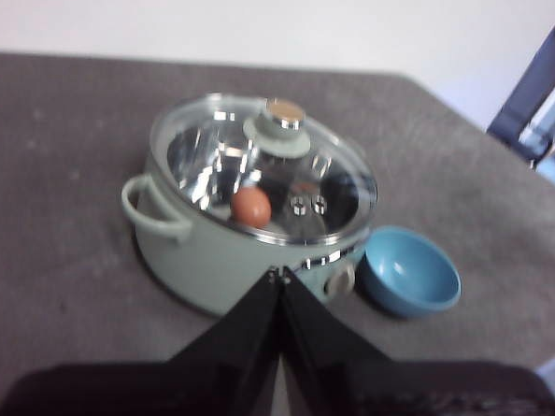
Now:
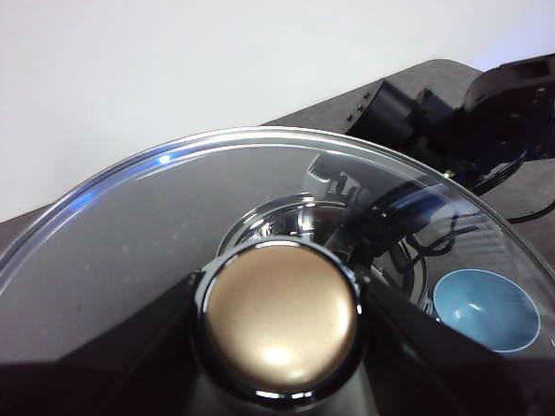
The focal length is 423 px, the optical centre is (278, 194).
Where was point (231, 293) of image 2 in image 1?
moved
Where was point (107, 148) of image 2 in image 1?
[49, 5]
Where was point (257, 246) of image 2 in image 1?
moved
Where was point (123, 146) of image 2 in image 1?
[68, 11]
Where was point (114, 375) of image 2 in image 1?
on the gripper
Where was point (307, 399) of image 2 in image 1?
moved
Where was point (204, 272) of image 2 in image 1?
moved
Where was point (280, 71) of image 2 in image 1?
[262, 10]
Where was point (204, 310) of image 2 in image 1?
moved
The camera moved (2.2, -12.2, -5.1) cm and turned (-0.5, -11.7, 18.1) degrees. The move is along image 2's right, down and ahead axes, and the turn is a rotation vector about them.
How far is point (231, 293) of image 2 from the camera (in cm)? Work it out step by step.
Same point in image 1: it moved, so can't triangulate
Depth ≈ 10.4 cm
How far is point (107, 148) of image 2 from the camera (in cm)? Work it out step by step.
Same point in image 1: (49, 5)
Lens distortion: small
Without the rotation = (49, 5) rotated by (0.5, 11.7, -18.1) degrees = (107, 79)
Shift in y = 79 − 148 = -69 px
Pixels from centre = 79 − 194 = -115 px
Depth = (focal length × move down − pixels from centre × move ahead) / shift = (423 × (-12.2) − (-115) × (-5.1)) / (-69) = (-5160.6 − 586.5) / (-69) = -5747.1 / (-69) = 83.3 cm
